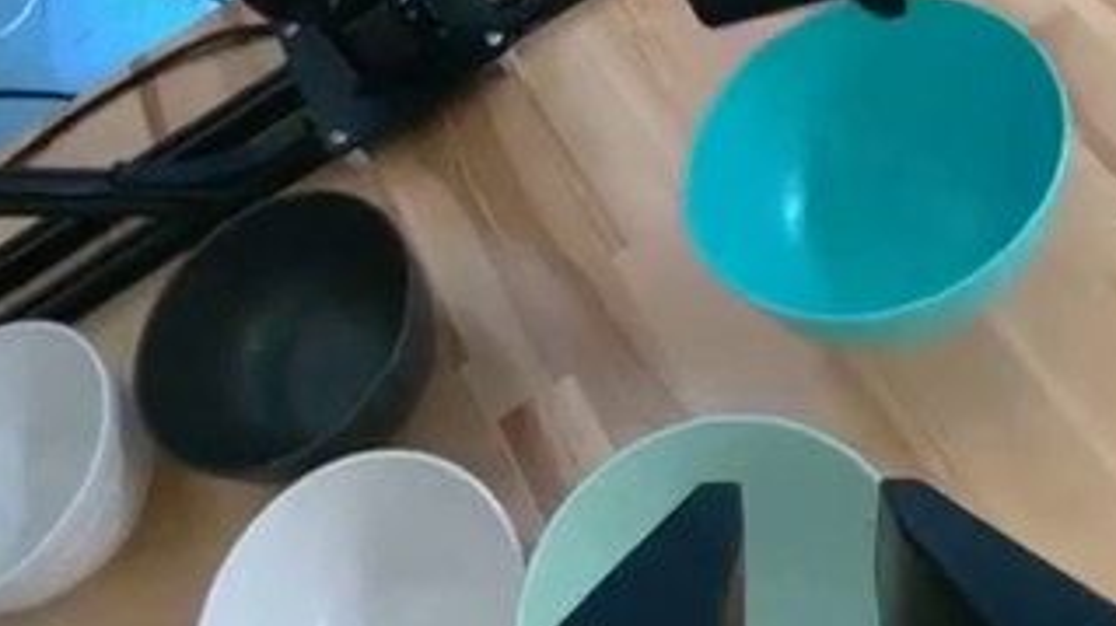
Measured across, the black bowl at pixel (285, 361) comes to 0.144 m.
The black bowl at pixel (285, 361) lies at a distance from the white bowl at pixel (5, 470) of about 0.169 m.
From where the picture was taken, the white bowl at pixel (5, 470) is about 0.607 m away.
